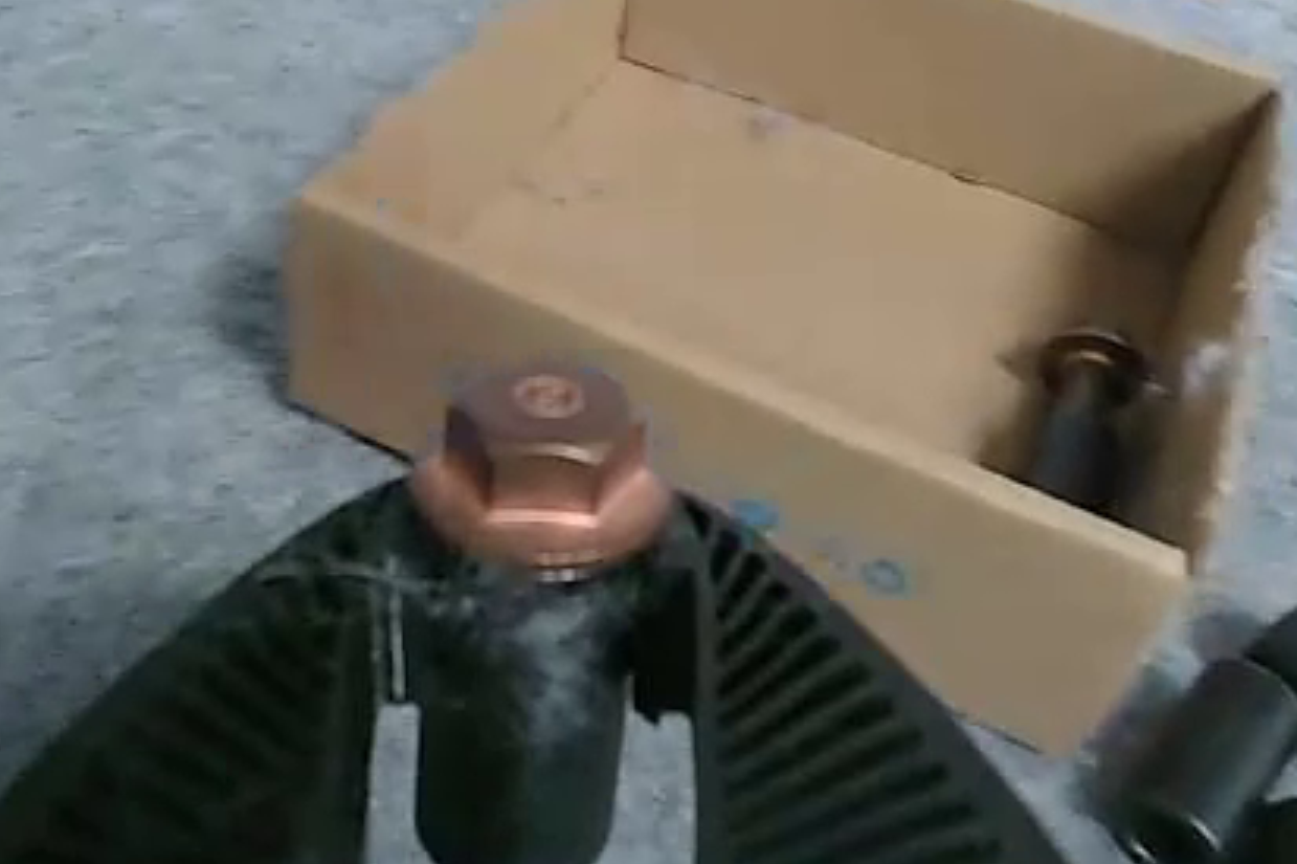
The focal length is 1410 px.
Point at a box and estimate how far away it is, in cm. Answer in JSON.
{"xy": [770, 168], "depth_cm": 34.3}
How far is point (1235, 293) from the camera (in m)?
0.26
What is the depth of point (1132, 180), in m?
0.33
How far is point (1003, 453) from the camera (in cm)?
27.8
